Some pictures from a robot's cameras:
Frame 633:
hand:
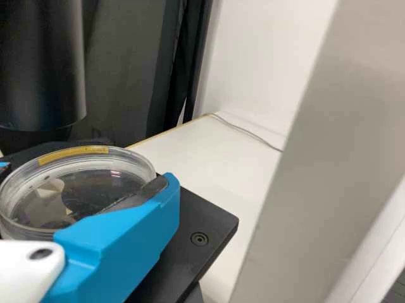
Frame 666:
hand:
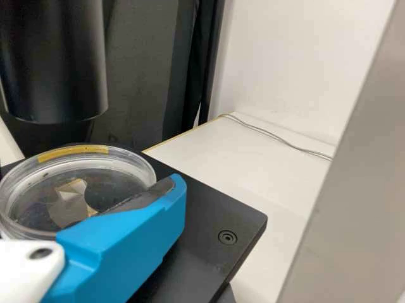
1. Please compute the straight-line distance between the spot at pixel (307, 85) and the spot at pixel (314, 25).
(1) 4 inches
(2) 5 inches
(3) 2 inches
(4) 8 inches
2
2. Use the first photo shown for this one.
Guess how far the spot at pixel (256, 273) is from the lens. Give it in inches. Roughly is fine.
4 inches
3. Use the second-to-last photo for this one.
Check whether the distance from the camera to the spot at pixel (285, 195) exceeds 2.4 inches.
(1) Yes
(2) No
1
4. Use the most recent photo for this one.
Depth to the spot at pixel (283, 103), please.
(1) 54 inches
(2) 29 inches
2
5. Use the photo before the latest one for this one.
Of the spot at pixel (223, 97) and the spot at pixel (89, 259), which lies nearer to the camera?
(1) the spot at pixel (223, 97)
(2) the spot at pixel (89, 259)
2
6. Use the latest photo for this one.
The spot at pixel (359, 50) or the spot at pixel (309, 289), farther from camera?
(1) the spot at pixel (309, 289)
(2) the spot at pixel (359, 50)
2
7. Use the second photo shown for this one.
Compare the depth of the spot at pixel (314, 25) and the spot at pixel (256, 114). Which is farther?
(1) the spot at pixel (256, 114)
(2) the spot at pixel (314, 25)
1
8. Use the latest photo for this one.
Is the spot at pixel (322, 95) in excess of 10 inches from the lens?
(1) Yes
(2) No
1
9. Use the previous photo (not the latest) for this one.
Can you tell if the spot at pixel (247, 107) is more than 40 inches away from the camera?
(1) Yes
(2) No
2
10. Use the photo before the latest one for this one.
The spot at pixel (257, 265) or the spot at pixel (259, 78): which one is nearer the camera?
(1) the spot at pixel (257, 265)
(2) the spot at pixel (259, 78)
1
